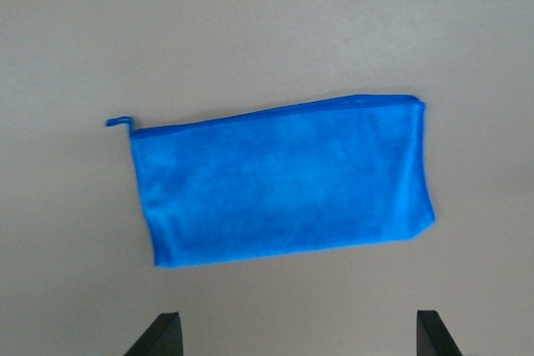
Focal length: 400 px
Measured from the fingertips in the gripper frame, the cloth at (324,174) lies 1.2 centimeters right, 3.2 centimeters up and 23.3 centimeters forward.
